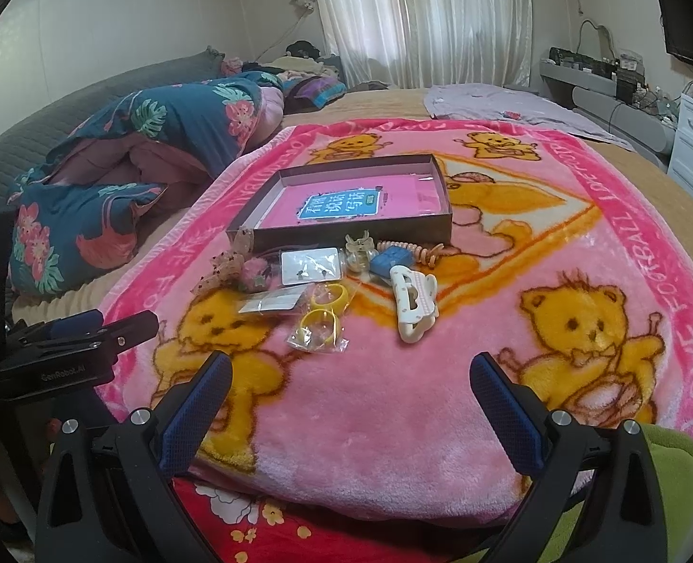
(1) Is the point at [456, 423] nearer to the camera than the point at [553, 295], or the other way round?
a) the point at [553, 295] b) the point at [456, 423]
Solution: b)
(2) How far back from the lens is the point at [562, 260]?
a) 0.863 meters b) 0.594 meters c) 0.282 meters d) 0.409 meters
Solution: c)
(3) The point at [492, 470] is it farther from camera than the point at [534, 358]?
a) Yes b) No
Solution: b)
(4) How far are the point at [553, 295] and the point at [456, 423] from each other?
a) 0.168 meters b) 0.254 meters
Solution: a)
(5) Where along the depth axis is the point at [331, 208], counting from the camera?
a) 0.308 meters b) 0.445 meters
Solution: b)
